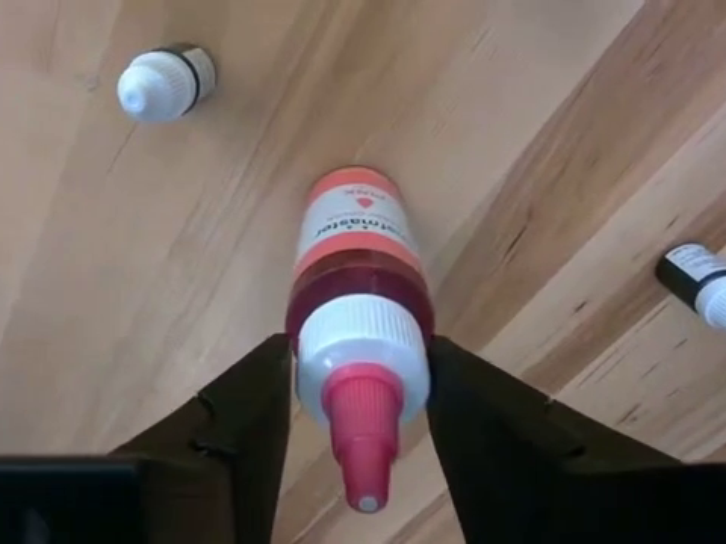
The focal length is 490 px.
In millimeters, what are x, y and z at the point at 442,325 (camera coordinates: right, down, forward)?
(32, 22, 205)

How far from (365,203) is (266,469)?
0.270 ft

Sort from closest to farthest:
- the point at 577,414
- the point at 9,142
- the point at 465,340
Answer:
the point at 577,414
the point at 9,142
the point at 465,340

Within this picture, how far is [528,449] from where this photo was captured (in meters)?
0.07

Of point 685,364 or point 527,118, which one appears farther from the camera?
point 685,364

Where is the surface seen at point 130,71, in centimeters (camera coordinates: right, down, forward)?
(-5.9, -5.1, 11.9)

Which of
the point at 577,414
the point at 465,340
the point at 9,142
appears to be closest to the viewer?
the point at 577,414

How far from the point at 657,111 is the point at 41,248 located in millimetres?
227

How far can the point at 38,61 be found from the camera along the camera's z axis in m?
0.15

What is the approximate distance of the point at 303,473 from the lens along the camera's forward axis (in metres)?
0.25

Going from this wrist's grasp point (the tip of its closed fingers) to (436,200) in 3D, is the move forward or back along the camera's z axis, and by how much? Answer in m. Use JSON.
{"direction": "forward", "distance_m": 0.070}

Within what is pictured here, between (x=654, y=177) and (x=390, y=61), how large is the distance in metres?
0.10

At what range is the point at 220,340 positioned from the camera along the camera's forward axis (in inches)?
8.09

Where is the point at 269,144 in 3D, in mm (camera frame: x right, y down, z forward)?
(-32, -44, 167)

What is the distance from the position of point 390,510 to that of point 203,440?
0.23 meters

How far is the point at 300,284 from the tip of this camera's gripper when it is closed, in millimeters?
23

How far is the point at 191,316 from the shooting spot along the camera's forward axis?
19.9 cm

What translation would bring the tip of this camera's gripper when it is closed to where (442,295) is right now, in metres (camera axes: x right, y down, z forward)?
(0.030, -0.011, 0.089)

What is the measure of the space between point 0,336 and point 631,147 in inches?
10.28

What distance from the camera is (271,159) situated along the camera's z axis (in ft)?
0.56

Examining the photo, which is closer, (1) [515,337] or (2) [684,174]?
(2) [684,174]

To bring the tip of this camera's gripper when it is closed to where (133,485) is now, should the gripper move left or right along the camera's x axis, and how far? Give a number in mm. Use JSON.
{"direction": "left", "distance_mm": 17}

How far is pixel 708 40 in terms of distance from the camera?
159 mm

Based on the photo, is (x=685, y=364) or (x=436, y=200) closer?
(x=436, y=200)

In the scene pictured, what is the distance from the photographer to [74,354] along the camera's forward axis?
0.678 ft

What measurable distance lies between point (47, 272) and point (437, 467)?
200 mm

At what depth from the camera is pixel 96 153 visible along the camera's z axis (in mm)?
166
